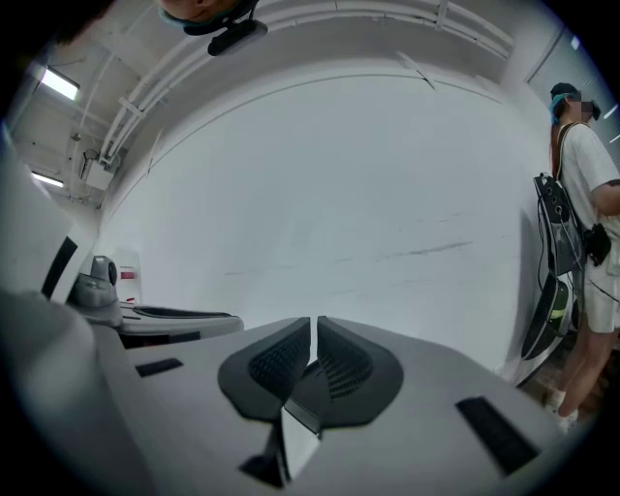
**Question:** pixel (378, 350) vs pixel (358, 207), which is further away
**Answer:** Pixel (358, 207).

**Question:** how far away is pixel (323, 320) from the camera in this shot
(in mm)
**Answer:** 99 millimeters.

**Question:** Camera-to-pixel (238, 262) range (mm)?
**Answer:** 556 millimeters.

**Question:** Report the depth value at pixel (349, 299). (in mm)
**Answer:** 461 millimeters.

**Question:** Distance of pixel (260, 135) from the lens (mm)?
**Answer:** 617 millimeters.

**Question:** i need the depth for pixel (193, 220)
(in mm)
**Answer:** 644 millimeters.

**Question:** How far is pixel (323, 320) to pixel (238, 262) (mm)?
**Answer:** 550 millimeters.

